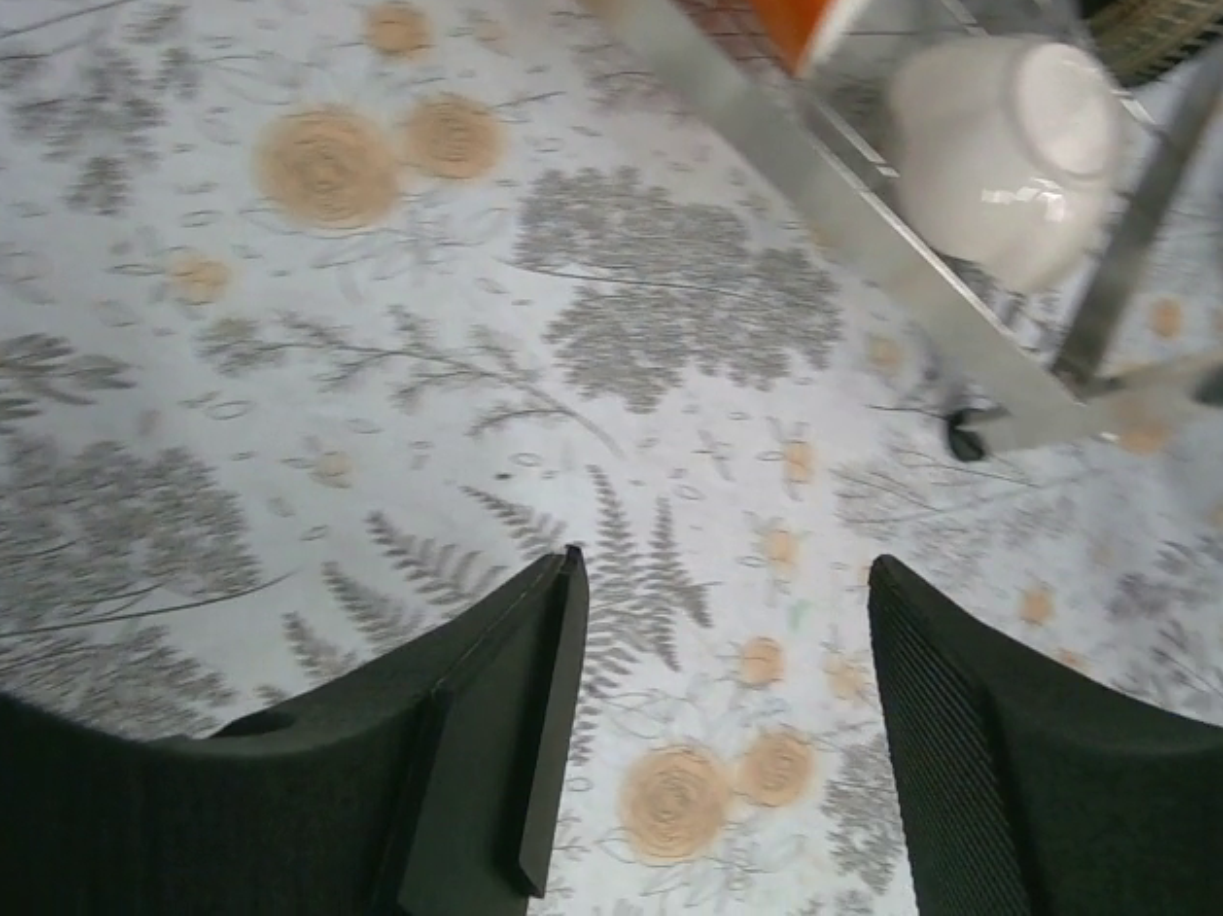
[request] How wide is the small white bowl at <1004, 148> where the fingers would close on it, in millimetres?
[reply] Roughly 78 mm.
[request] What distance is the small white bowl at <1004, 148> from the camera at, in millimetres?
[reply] Roughly 274 mm.
